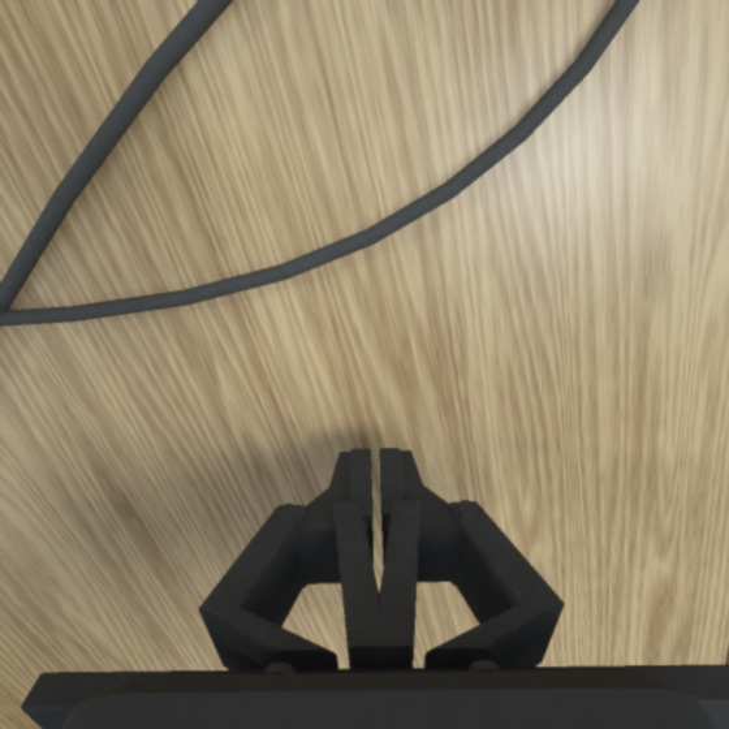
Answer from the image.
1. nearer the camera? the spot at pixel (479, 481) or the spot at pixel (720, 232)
The spot at pixel (720, 232).
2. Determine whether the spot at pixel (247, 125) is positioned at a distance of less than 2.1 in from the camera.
No.
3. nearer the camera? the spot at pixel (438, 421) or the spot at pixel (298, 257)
The spot at pixel (298, 257).
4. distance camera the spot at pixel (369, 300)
4.7 in.
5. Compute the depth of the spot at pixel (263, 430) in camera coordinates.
5.3 in.
